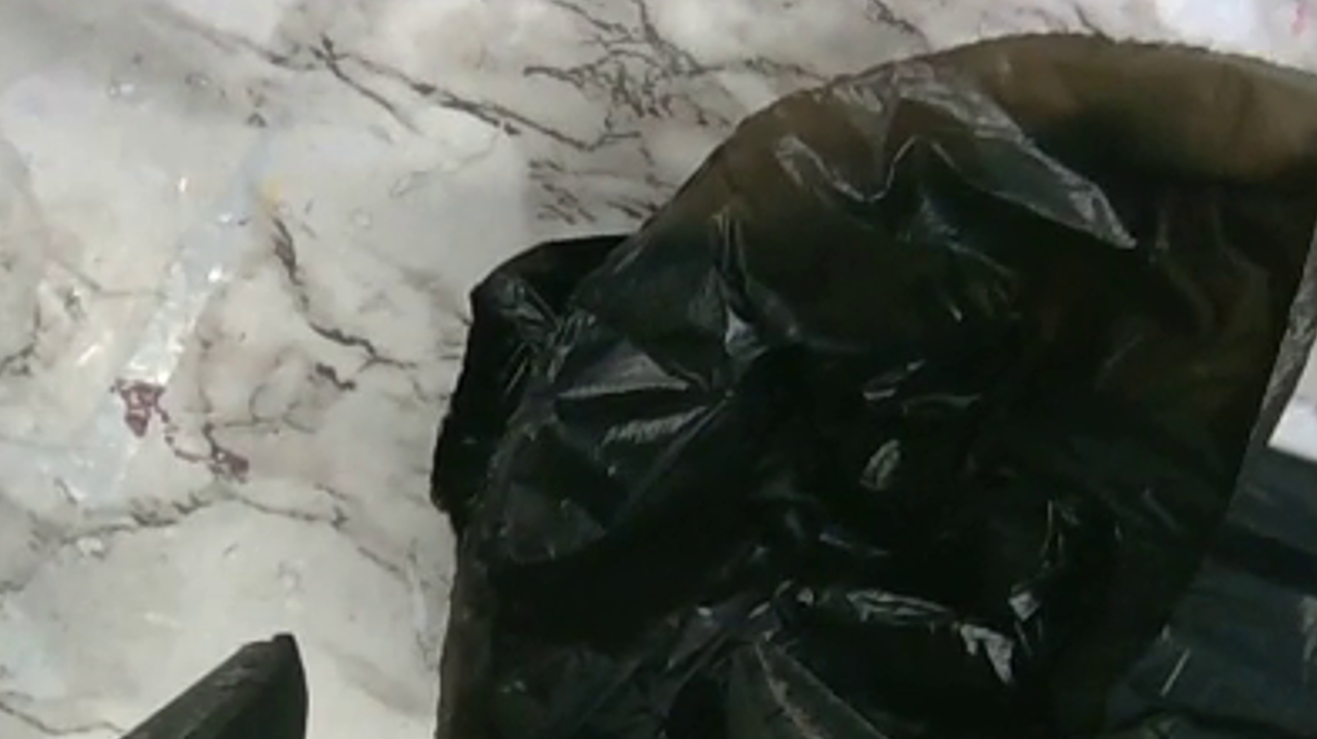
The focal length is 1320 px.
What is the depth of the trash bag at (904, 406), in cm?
17.4
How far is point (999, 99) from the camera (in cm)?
16.1
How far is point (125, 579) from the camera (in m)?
0.223
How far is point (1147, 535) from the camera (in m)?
0.157
